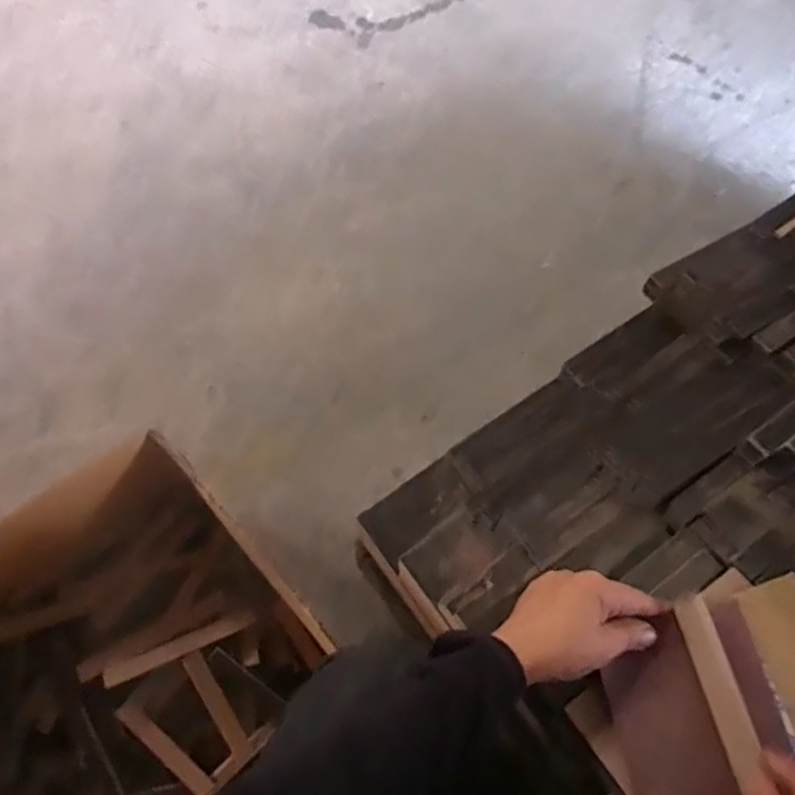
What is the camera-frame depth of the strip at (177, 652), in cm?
78.5
